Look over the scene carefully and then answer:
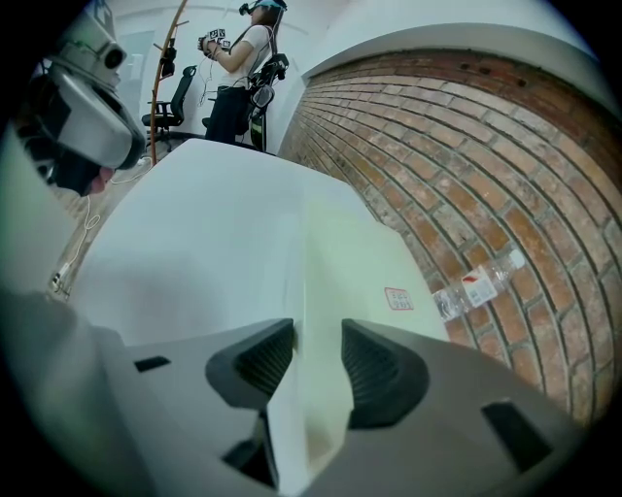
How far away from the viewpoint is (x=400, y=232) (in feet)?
1.254

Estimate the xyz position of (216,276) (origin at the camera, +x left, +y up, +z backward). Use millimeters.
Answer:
(116, -35, -153)

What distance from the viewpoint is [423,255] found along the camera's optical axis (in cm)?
32.1

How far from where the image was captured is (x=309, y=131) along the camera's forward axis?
1.080m

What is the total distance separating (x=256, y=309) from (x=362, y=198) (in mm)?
517

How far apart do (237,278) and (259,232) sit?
3.32 inches

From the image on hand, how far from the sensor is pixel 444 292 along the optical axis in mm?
235

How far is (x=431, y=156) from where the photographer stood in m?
0.299

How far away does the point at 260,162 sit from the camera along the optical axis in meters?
0.369

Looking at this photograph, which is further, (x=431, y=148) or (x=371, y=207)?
(x=371, y=207)

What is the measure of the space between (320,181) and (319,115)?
996 millimetres

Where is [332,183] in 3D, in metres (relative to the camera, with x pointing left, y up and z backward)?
(-0.067, 0.227, -0.503)

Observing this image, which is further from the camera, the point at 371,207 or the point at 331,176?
the point at 331,176

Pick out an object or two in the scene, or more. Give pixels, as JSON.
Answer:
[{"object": "clear water bottle", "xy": [476, 281]}]

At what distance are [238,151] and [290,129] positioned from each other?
1.975m

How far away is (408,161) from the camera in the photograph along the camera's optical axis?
363 mm

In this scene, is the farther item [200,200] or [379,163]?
[379,163]

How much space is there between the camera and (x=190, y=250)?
153 millimetres
